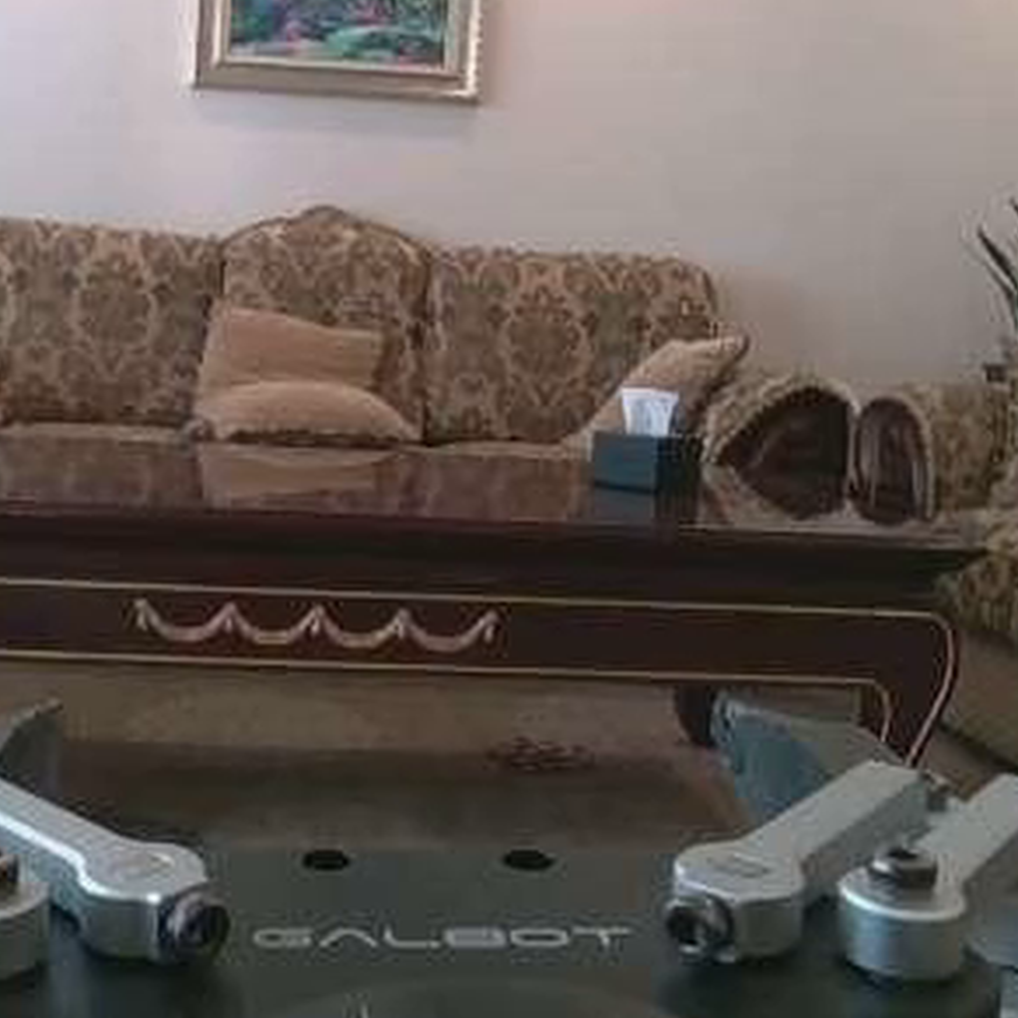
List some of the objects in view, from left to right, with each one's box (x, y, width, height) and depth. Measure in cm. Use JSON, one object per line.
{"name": "beige cushion", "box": [192, 381, 224, 67], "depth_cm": 292.8}
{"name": "beige cushion", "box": [196, 304, 189, 109], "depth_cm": 341.7}
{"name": "beige cushion", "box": [570, 332, 179, 116], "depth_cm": 308.5}
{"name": "black tissue box", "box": [591, 430, 112, 63], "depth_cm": 206.8}

